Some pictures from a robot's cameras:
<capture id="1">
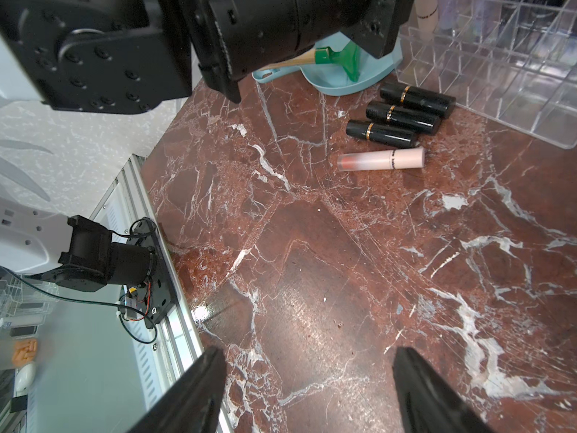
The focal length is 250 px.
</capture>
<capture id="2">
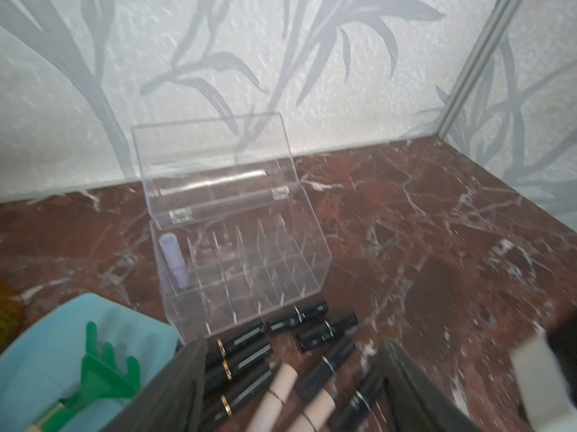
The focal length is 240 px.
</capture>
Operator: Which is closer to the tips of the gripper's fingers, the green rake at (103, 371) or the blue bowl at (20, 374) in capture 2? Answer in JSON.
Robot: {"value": "green rake"}
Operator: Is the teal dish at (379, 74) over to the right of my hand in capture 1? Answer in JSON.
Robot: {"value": true}
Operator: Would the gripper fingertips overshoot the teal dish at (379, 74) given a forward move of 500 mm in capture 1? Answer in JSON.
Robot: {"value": true}
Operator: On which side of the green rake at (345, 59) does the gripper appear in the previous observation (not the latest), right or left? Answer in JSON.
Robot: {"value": "left"}
